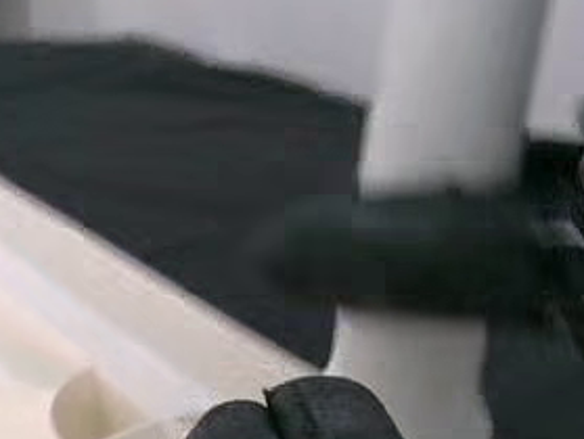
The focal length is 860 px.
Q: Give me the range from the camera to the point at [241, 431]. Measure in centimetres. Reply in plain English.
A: Close to 8.0 centimetres.
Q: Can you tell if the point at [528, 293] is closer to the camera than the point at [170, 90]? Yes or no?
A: yes
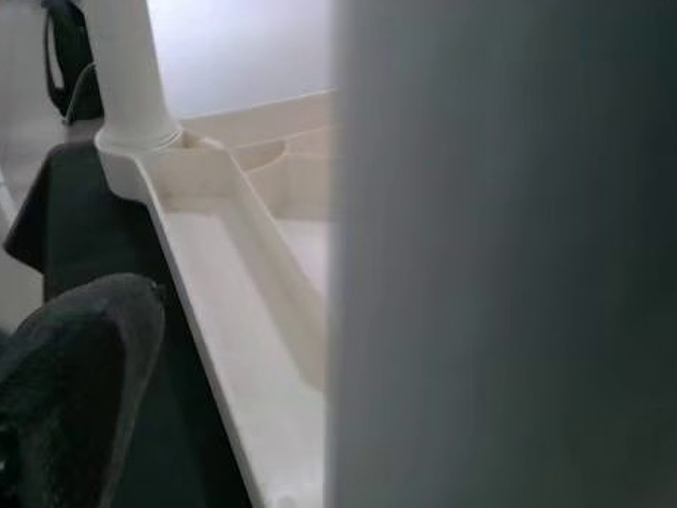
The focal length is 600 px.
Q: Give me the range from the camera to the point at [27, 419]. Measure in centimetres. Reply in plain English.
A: Close to 6.4 centimetres.
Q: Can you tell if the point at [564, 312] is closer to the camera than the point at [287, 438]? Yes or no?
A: yes
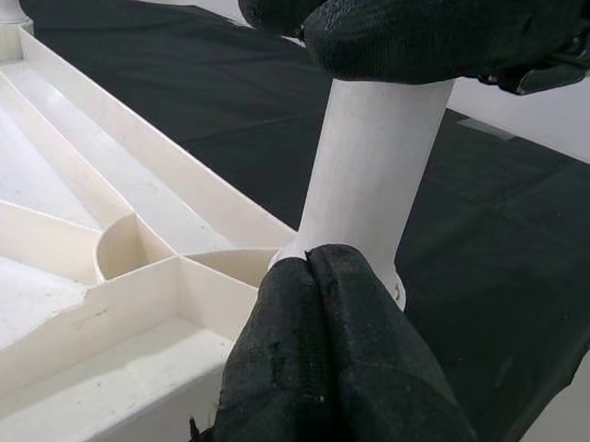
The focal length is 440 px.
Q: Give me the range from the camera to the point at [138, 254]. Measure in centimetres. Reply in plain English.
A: Close to 19.4 centimetres.
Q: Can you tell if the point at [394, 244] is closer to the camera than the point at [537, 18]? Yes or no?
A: no
